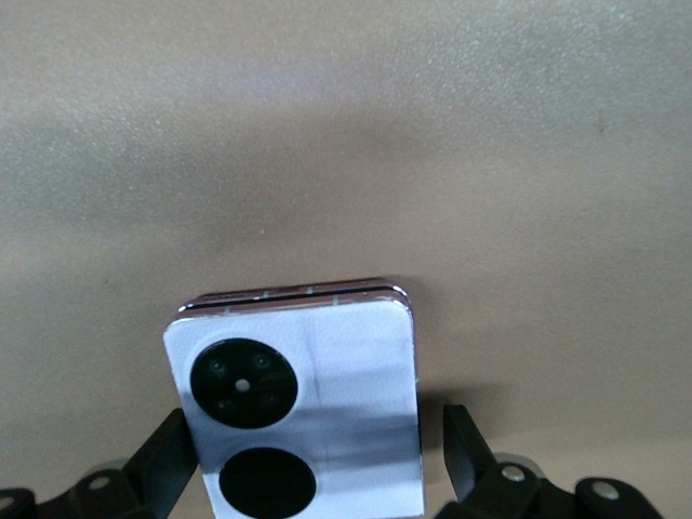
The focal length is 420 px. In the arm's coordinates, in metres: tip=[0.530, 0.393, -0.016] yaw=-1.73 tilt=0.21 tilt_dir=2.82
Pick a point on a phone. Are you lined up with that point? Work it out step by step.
Phone: at (304, 415)
Spot straight below the gripper: (321, 413)
Gap right in the image ≈ -0.002 m
Gap up in the image ≈ 0.024 m
Image right, in the arm's axes = (cos(yaw), sin(yaw)) = (cos(-1.73), sin(-1.73)) = (-0.159, -0.987)
Image up, in the arm's axes = (-sin(yaw), cos(yaw)) = (0.987, -0.159)
Move = gap right * image right + gap up * image up = -0.002 * (-0.159, -0.987) + 0.024 * (0.987, -0.159) = (0.024, -0.002) m
Target = tip + move = (0.530, 0.393) + (0.024, -0.002) = (0.554, 0.391) m
Length of the move = sqrt(0.024^2 + (-0.002)^2) = 0.024 m
Lined up (within 0.02 m)? 0.024 >= 0.02, so no
